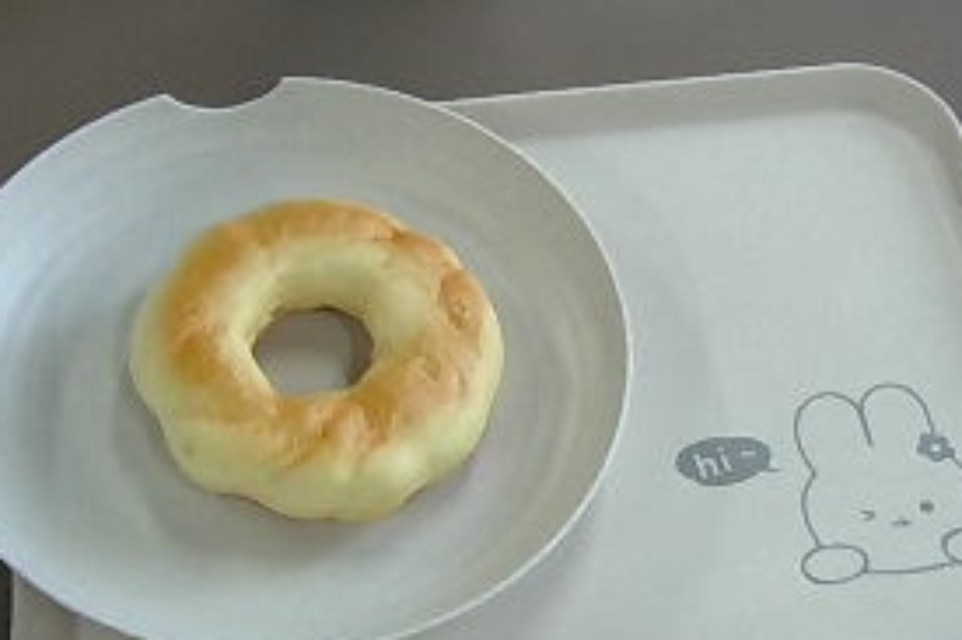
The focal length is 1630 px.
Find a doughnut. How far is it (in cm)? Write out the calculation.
Pixel: (341, 452)
Endpoints: (143, 304), (487, 409)
Apparent size = sqrt((487 - 143)^2 + (409 - 304)^2) = 360 px
Real size ≈ 10.3 cm
Depth = focal length * real size / apparent size = 1630 * 10.3 / 360 = 46.6 cm
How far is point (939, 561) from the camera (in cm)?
46.4
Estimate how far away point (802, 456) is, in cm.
48.3
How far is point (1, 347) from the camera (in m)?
0.475
